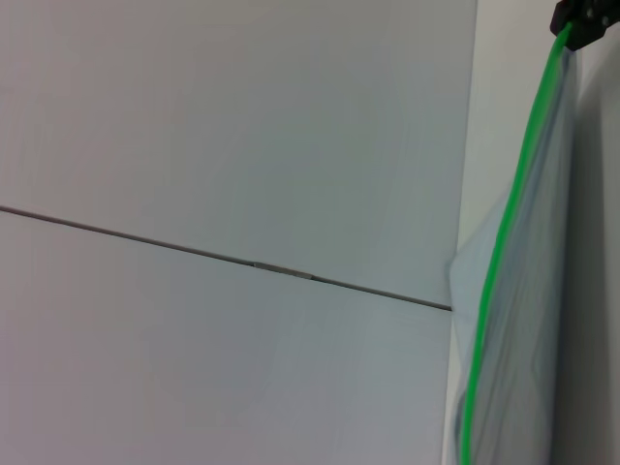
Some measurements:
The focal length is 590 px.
Find the depth of the surface at (476,166).
=> About 48.1 cm.
What is the distance between the camera and the surface at (356,33)?
=> Maybe 51.8 cm.
Range to the surface at (42,119)?
=> About 42.6 cm.
How far is the surface at (332,212) from me, looking through this camera?
=> 45.5 cm.
what depth is the surface at (511,103) at
=> Somewhere near 45.4 cm.
So how far is the surface at (511,103) from the surface at (476,166)?
=> Approximately 5.5 cm.
dist the surface at (391,154) to the surface at (332,212)?
=> About 7.6 cm, straight-line.
